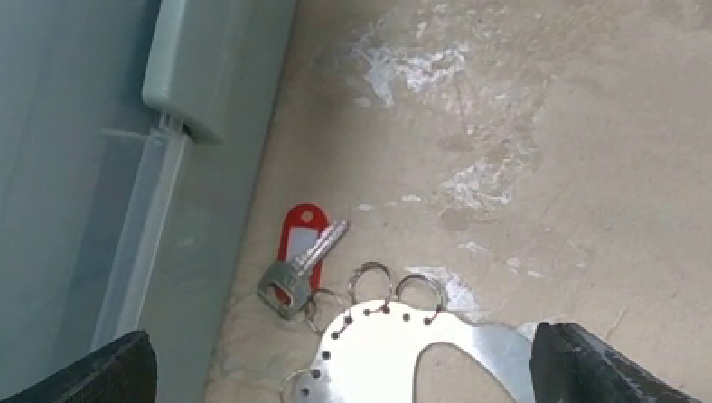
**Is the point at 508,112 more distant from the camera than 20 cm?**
Yep.

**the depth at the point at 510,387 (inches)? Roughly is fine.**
13 in.

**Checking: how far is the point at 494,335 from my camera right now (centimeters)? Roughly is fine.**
About 34 cm.

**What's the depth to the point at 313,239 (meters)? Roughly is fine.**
0.37 m from the camera.

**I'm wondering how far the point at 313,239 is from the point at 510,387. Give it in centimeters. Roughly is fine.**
11 cm or so.

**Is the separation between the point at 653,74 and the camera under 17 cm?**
Nope.

